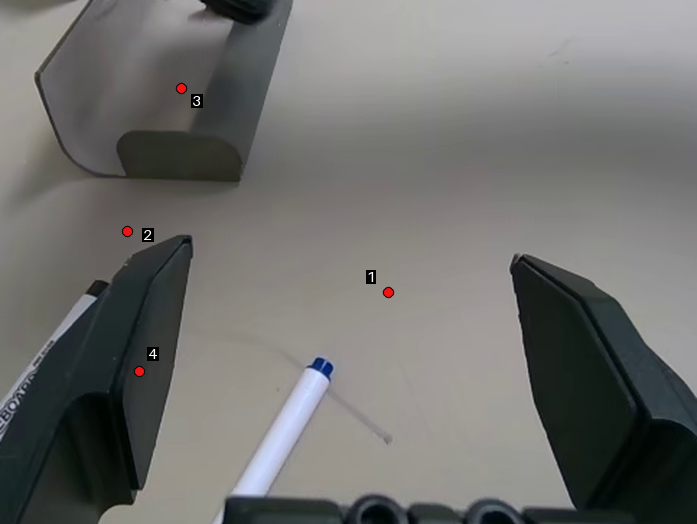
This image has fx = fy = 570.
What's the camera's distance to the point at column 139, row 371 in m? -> 0.087 meters
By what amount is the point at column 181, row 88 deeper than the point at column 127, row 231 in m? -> 0.059 meters
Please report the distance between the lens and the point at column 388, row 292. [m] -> 0.230 meters
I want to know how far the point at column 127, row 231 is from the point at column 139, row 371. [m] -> 0.178 meters
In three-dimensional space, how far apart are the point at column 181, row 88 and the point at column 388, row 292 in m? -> 0.174 meters
